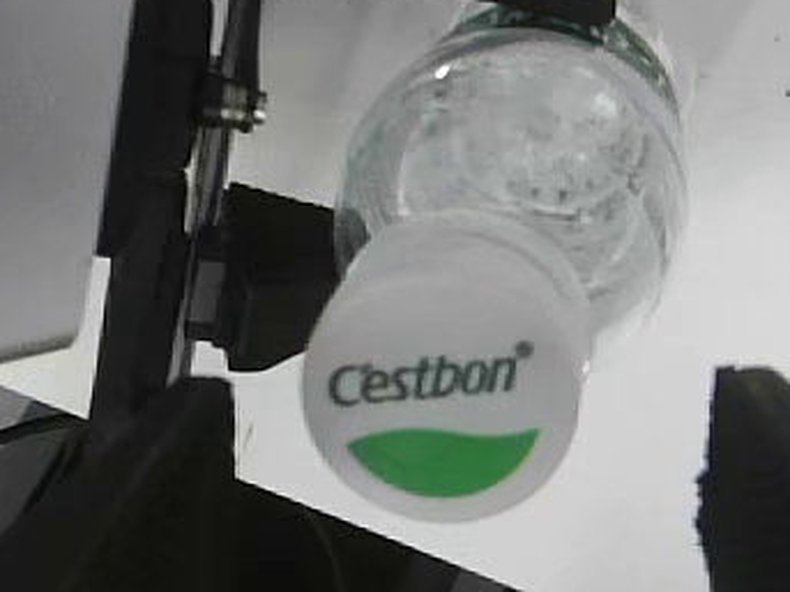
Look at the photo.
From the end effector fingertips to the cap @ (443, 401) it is 0.7 centimeters.
